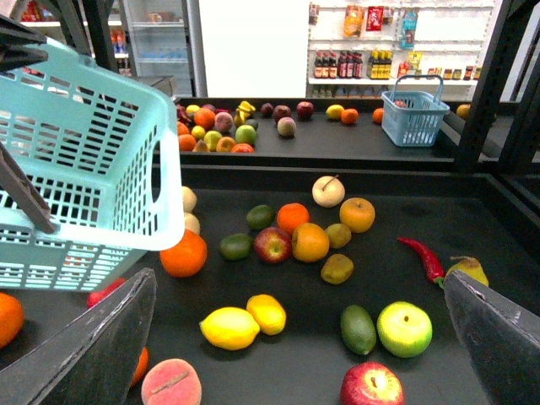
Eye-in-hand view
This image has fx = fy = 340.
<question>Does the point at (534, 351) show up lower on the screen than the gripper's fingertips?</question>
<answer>Yes.</answer>
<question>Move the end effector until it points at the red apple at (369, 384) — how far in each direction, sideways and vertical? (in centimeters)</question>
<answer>12.3 cm right and 35.3 cm down in the tool frame.</answer>
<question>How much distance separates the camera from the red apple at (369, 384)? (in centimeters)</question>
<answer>I'd say 44.0 cm.</answer>
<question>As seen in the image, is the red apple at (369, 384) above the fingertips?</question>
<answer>No.</answer>
